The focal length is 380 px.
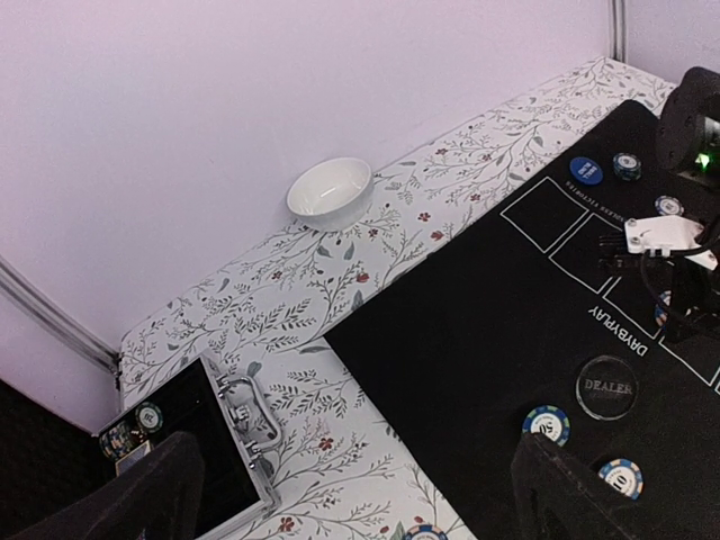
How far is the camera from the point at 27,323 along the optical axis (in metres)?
0.41

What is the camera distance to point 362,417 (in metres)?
0.35

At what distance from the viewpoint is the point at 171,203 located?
475 mm

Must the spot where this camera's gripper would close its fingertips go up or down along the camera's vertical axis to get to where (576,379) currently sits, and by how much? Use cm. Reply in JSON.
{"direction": "down", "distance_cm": 5.3}

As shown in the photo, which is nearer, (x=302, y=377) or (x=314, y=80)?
(x=302, y=377)

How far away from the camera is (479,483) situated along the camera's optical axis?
0.899 feet

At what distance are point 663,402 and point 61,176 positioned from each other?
70.2 cm

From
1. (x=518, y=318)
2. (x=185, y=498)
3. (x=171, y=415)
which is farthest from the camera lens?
(x=171, y=415)

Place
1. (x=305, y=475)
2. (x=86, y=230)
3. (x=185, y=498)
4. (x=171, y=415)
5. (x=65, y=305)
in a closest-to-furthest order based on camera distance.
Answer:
(x=185, y=498), (x=305, y=475), (x=171, y=415), (x=86, y=230), (x=65, y=305)

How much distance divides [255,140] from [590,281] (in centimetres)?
44.0

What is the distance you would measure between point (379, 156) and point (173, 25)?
354mm

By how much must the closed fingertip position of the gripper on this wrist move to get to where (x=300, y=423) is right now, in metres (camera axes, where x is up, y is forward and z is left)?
(-0.111, 0.273, 0.057)

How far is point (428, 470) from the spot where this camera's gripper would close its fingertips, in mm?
246

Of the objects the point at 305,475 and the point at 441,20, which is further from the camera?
the point at 441,20

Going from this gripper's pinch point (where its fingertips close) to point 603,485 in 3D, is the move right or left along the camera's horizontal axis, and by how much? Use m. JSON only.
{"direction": "right", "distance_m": 0.052}

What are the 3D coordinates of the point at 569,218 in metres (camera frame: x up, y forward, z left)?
(0.054, 0.407, -0.254)

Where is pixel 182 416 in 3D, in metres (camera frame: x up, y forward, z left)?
(-0.179, 0.396, 0.204)

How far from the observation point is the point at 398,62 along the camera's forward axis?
1.617 feet

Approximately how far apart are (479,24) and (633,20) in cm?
42.8

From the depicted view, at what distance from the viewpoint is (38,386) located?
375 mm

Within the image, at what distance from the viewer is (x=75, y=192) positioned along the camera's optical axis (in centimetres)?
40.1

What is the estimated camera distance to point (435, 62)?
20.30 inches

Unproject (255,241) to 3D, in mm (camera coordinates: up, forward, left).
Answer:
(35, 572, 153)

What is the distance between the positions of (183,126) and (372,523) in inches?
18.91

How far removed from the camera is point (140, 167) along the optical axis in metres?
0.43

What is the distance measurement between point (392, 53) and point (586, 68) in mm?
459
